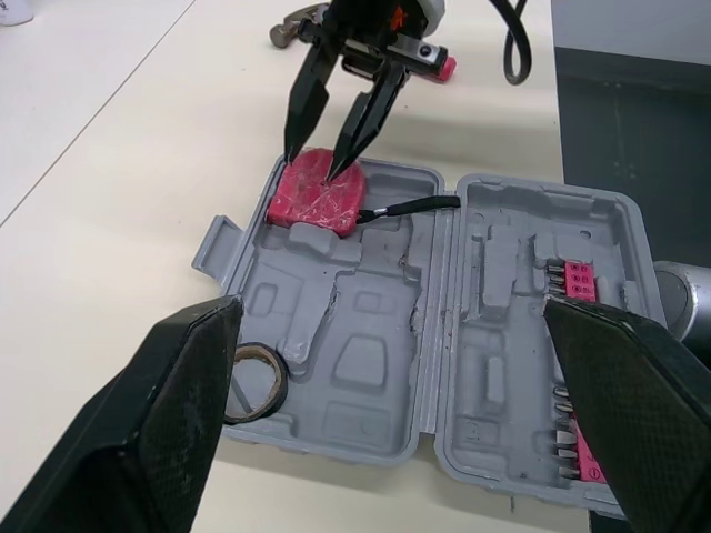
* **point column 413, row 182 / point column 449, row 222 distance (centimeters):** 5
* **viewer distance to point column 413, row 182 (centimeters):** 30
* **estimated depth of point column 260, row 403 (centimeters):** 23
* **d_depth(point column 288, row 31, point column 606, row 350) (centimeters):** 35
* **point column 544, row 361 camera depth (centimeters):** 24
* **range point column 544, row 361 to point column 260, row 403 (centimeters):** 15
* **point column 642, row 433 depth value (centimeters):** 7
